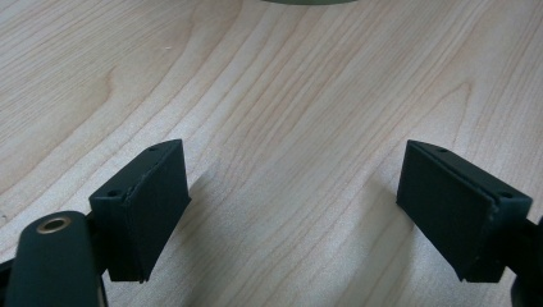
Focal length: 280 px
* **the spot at pixel <437, 255> or the spot at pixel <445, 223> in front:** spot at pixel <445, 223>
* **closest between the spot at pixel <466, 229> and the spot at pixel <113, 124>:** spot at pixel <466, 229>
* **the spot at pixel <479, 278> distance from viewpoint (centimeters):** 6.5
* **viewer distance to the spot at pixel <231, 163> (centimeters):** 10.8
